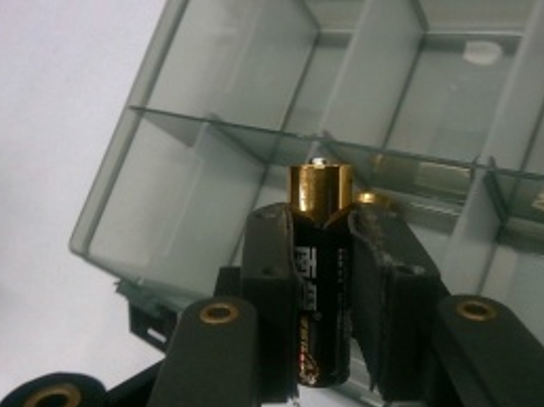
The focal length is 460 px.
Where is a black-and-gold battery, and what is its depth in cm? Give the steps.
Location: (319, 188)
Edge pixels: (320, 159), (320, 384)
Size in pixels = 384 − 159 = 225 px
Actual size ≈ 4.7 cm
Depth = focal length × actual size / size in pixels = 460 × 4.7 / 225 = 9.6 cm
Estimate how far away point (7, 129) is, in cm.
32.8
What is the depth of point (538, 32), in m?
0.115
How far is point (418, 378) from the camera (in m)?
0.077
